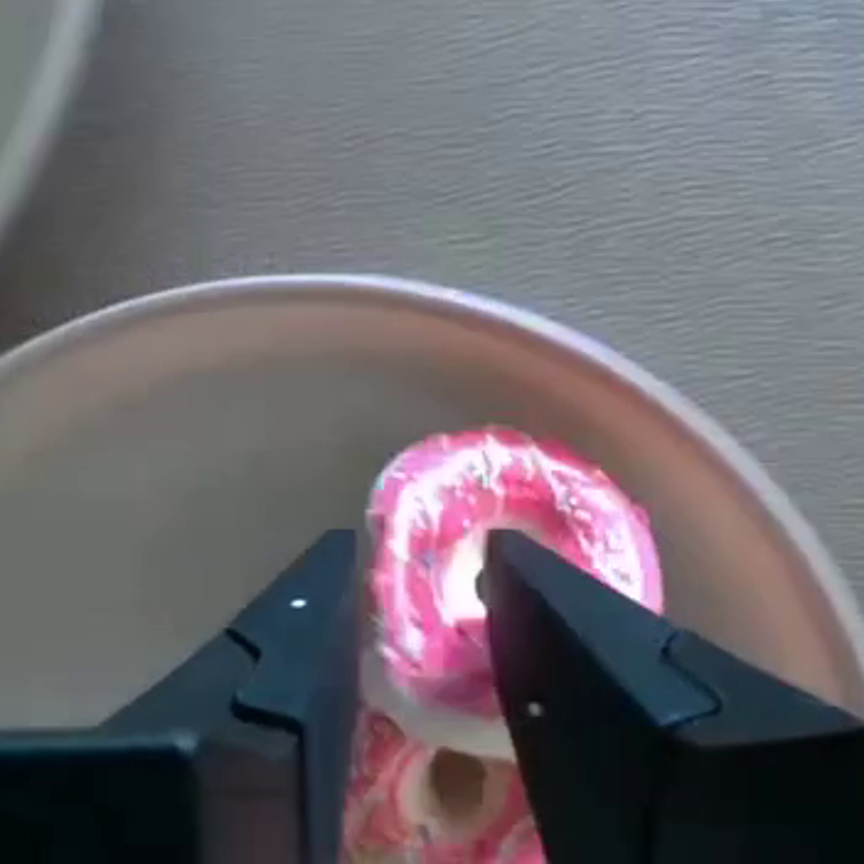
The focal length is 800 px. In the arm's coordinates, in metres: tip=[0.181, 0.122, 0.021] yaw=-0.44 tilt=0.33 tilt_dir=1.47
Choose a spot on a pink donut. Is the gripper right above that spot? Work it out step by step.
Pink donut: pixel (564, 498)
Going straight down, the gripper lands at: (439, 559)
Error right in the picture ~ 0.017 m
Error up in the picture ~ 0.009 m
Picture right, in the arm's axes = (cos(yaw), sin(yaw)) = (cos(-0.44), sin(-0.44)) = (0.905, -0.426)
Picture up, in the arm's axes = (-sin(yaw), cos(yaw)) = (0.426, 0.905)
Move = error right * picture right + error up * picture up = 0.017 * (0.905, -0.426) + 0.009 * (0.426, 0.905) = (0.019, 0.001) m
Target = tip + move = (0.181, 0.122) + (0.019, 0.001) = (0.200, 0.123) m
Distance to move = sqrt(0.019**2 + 0.001**2) = 0.019 m
Lined up (within 0.02 m)? 0.019 < 0.02, so yes
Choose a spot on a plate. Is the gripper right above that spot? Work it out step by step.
Plate: pixel (50, 520)
Going straight down, the gripper lands at: (439, 559)
Error right in the picture ~ -0.063 m
Error up in the picture ~ 0.001 m
Picture right, in the arm's axes = (cos(yaw), sin(yaw)) = (cos(-0.44), sin(-0.44)) = (0.905, -0.426)
Picture up, in the arm's axes = (-sin(yaw), cos(yaw)) = (0.426, 0.905)
Move = error right * picture right + error up * picture up = -0.063 * (0.905, -0.426) + 0.001 * (0.426, 0.905) = (-0.057, 0.028) m
Target = tip + move = (0.181, 0.122) + (-0.057, 0.028) = (0.124, 0.150) m
Distance to move = sqrt((-0.057)**2 + 0.028**2) = 0.064 m
Lined up (within 0.02 m)? 0.064 >= 0.02, so no
